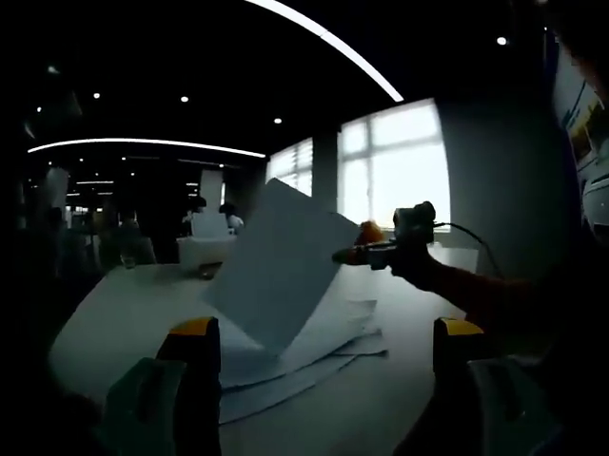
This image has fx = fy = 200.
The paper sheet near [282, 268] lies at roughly 33.2 cm from the camera.
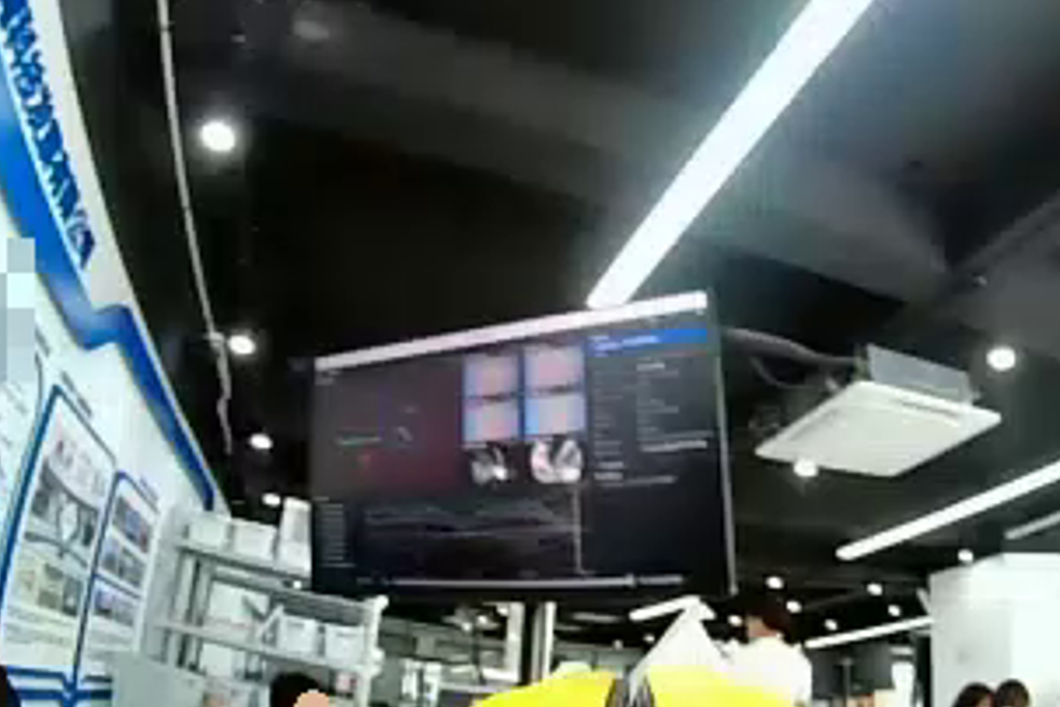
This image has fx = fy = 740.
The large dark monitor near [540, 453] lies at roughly 87.5 cm from the camera.
